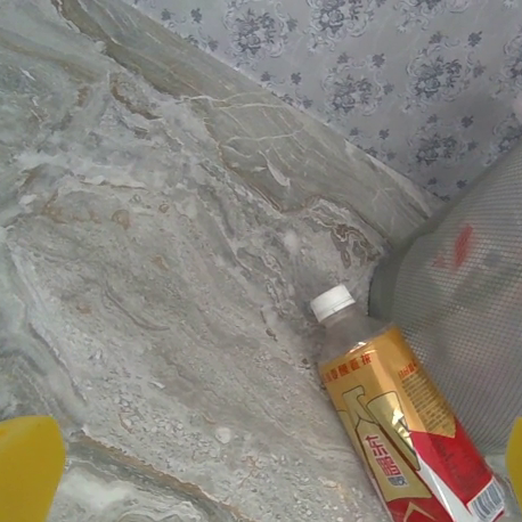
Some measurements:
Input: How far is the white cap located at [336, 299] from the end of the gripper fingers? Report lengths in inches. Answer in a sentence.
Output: The gap from the gripper tips to the white cap located at [336, 299] is around 9 in.
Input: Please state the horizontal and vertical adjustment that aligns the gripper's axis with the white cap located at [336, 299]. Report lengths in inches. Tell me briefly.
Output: Shift 2 in to the right and 3 in down.
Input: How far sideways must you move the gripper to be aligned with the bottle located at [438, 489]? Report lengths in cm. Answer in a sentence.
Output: In the left-right direction, the bottle located at [438, 489] is displaced from the claw by 10 cm to the right.
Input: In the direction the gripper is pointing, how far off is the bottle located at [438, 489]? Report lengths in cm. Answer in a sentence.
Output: Counting only the direction the gripper points, the bottle located at [438, 489] is ahead of the jaw tips by 12 cm.
